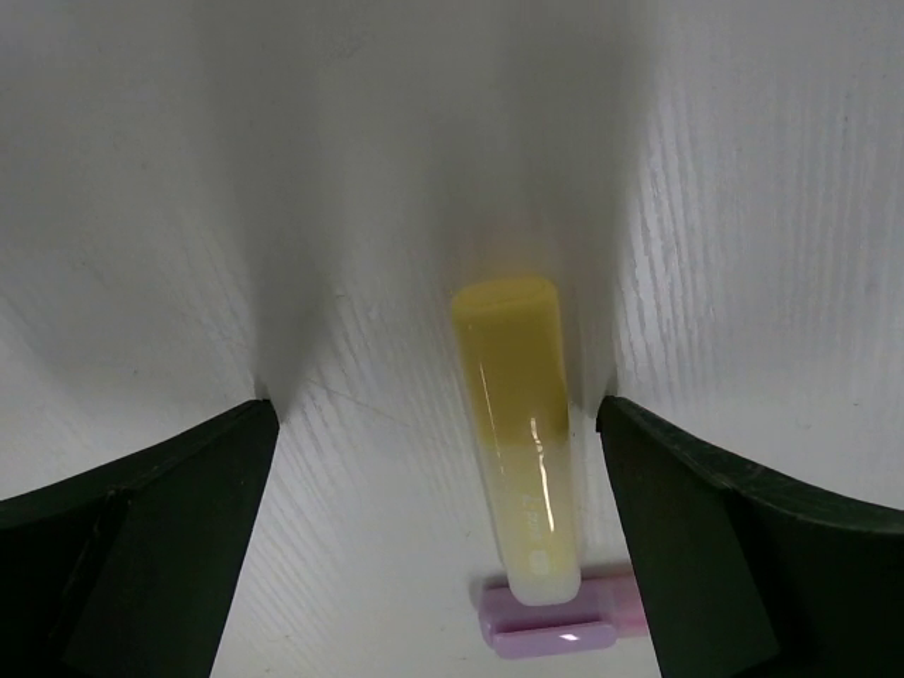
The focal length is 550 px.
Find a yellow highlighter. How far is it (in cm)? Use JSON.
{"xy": [506, 318], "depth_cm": 11.4}
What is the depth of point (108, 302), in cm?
13.1
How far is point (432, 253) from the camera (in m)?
0.12
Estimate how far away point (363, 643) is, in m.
0.21
